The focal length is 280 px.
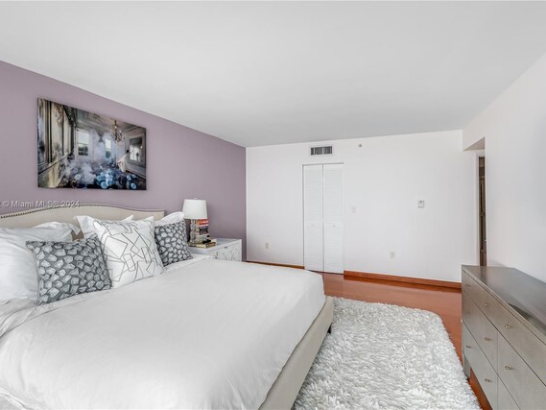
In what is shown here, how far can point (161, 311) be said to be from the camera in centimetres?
158

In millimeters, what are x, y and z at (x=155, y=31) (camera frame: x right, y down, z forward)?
(-717, -1061, 1690)

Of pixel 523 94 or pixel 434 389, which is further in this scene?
pixel 523 94

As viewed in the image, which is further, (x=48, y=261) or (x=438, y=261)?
(x=438, y=261)

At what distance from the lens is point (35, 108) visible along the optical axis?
2208mm

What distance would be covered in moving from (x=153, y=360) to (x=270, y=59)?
198 cm

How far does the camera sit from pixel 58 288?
1670 millimetres

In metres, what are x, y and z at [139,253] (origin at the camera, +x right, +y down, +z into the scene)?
(-1.05, 0.38, 2.17)

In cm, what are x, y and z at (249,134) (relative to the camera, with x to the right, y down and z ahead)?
(-39, -111, 445)

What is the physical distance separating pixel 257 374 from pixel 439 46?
228 cm

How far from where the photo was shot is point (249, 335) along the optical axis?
1386 millimetres

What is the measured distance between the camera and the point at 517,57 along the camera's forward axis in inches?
81.6

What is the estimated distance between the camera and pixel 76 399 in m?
1.04

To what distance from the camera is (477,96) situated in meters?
2.84

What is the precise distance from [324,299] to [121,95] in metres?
2.78

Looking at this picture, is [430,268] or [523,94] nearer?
[523,94]

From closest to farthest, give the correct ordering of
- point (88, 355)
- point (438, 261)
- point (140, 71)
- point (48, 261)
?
point (88, 355) < point (48, 261) < point (140, 71) < point (438, 261)

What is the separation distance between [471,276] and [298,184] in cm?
337

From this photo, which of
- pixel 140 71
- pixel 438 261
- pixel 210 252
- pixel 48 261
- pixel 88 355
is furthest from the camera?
pixel 438 261

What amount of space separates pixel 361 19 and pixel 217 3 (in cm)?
81

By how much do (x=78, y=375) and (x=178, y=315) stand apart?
20.4 inches

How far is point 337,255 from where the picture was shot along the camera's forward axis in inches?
196

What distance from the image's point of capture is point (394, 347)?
96.3 inches
